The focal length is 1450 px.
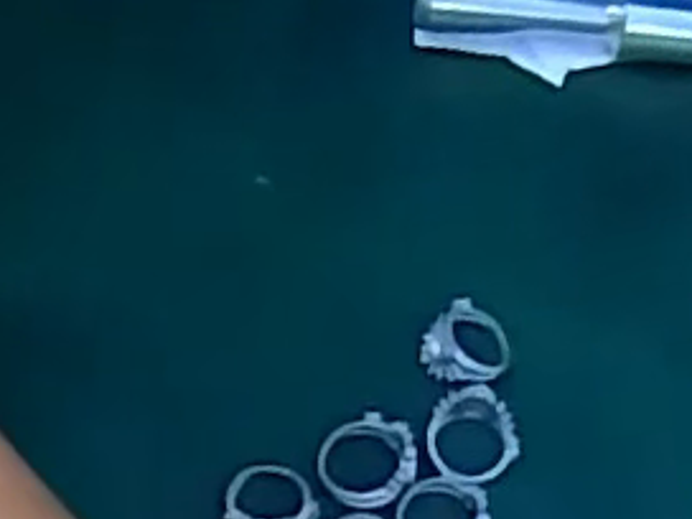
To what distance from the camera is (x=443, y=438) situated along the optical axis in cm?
35.8

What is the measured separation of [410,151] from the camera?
42.2 centimetres

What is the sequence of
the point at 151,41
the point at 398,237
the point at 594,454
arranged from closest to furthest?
1. the point at 594,454
2. the point at 398,237
3. the point at 151,41

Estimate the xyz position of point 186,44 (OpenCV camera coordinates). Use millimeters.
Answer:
(-50, -67, 450)

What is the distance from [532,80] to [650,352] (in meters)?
0.102

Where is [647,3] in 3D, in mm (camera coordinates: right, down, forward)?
(90, -76, 426)

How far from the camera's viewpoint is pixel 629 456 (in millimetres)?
359

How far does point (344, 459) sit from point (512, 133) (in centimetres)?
12.1

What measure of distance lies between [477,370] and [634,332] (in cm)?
4.4

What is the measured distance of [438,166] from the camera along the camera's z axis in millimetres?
417

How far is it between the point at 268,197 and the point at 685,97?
0.417 feet

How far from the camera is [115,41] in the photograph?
1.496 ft

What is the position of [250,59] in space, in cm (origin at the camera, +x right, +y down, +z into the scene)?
(-2.9, -6.1, 44.3)

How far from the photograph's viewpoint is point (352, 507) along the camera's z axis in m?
0.349

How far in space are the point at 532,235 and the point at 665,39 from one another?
0.258ft

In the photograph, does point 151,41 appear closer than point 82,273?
No

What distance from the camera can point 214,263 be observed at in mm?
407

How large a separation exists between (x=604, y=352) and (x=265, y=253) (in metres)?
0.097

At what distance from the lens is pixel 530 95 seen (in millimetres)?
434

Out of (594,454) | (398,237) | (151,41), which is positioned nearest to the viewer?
(594,454)

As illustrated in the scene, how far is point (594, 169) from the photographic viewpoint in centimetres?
41.0

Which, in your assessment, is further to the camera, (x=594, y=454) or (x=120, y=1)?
(x=120, y=1)
